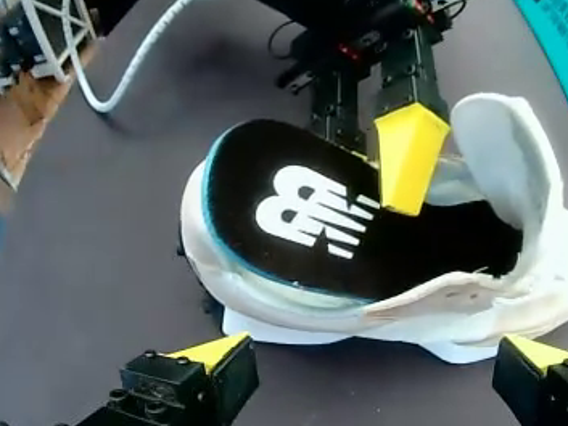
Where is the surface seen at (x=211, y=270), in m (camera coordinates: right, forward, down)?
(-0.031, 0.140, 0.024)

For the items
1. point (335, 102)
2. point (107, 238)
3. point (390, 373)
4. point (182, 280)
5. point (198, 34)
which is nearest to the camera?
point (335, 102)

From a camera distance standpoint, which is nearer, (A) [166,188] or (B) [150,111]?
(A) [166,188]

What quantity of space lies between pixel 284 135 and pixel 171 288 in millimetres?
162

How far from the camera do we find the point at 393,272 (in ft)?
0.42

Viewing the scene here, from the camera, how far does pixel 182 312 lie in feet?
0.75

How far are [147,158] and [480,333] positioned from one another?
295 millimetres

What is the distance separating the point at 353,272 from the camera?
125 millimetres

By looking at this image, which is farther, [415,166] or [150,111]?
[150,111]

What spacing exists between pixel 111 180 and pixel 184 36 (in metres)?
0.21

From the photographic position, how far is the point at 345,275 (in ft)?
0.41

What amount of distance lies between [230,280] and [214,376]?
6.0 cm

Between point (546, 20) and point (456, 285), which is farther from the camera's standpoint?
point (546, 20)

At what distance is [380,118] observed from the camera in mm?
131

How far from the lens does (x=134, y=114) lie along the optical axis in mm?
319

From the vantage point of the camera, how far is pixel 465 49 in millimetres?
343

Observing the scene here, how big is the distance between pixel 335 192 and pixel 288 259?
32 millimetres

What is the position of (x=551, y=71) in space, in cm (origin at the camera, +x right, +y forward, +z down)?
(35.1, 32.8, -20.5)

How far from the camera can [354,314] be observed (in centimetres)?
12.9

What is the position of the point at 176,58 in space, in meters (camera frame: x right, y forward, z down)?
(-0.136, 0.355, -0.175)

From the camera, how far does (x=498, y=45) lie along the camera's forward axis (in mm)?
350

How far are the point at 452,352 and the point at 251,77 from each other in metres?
0.30

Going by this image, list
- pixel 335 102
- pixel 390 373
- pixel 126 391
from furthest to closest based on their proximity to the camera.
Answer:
pixel 390 373 → pixel 335 102 → pixel 126 391
